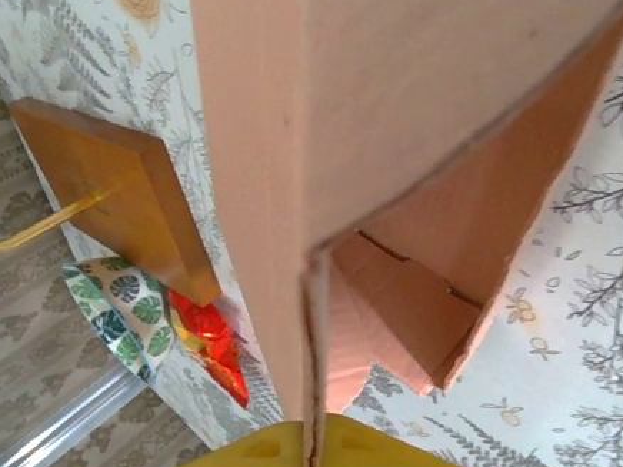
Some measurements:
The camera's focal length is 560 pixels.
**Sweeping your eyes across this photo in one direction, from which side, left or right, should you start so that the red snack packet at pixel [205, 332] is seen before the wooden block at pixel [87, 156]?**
right

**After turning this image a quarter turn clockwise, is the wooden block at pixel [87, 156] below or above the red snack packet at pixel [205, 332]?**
above

